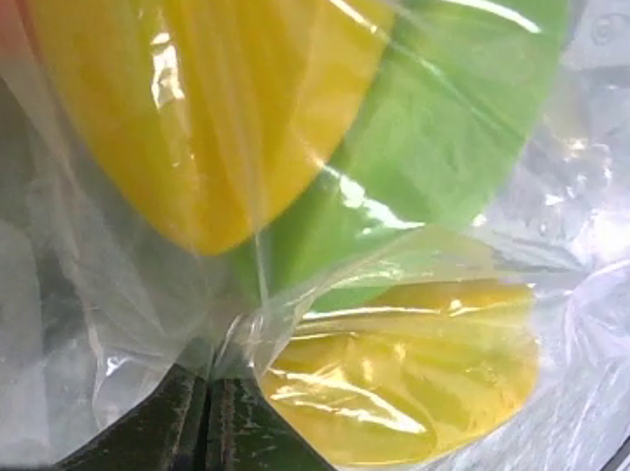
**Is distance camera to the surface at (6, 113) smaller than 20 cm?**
yes

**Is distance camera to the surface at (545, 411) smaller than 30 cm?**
no

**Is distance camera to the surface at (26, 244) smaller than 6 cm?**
no

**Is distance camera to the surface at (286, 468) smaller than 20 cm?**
yes

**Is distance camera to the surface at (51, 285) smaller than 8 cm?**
no

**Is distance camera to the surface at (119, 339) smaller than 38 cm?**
yes

